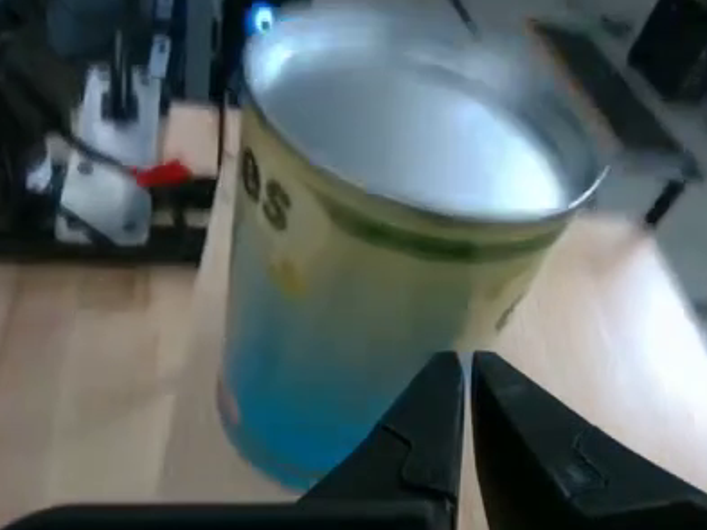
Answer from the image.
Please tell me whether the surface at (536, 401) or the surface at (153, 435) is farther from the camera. That would be the surface at (153, 435).
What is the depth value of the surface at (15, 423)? The depth is 296 mm.
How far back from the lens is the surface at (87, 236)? About 365 mm from the camera.
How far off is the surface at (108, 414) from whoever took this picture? Its depth is about 308 mm.
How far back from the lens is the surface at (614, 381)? I'd say 195 mm.
